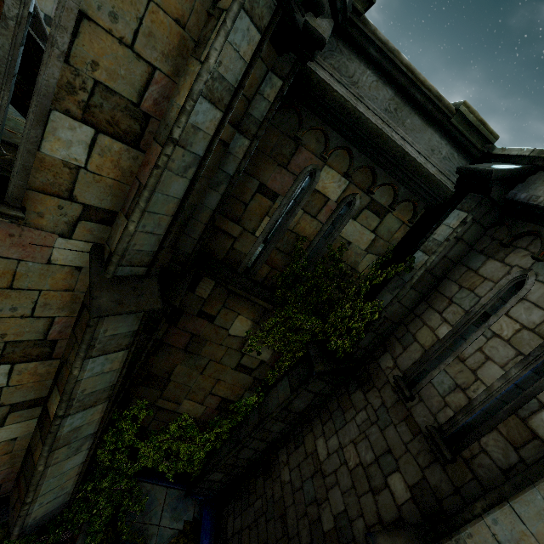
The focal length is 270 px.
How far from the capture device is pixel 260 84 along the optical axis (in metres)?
3.89

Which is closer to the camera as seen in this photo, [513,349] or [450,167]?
[513,349]

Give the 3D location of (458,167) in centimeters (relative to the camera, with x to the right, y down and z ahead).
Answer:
(328, -184, 478)

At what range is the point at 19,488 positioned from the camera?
5.00 metres

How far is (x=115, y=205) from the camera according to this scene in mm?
3490

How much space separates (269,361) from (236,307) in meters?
1.69

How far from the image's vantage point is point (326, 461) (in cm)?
516

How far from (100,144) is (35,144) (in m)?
0.57

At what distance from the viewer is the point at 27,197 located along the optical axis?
9.55ft

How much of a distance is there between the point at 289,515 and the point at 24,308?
575 centimetres

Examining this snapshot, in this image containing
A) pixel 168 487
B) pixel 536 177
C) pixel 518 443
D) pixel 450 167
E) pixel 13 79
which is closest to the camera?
pixel 13 79

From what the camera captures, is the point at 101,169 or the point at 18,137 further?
the point at 18,137

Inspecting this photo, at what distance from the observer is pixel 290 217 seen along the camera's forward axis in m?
5.23

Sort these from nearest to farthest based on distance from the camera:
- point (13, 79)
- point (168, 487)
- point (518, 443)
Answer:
point (13, 79), point (518, 443), point (168, 487)

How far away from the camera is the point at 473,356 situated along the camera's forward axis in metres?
3.96

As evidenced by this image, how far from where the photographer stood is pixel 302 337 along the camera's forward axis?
20.4ft

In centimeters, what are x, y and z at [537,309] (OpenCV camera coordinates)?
(349, 50, 357)

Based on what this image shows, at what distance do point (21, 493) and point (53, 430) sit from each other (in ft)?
6.81

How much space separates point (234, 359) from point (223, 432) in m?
2.14

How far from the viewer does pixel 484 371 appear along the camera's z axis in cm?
376

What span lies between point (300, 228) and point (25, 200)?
404 cm

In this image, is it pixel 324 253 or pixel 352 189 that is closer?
pixel 352 189

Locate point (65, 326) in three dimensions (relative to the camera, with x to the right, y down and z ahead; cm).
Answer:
(-308, 82, 407)
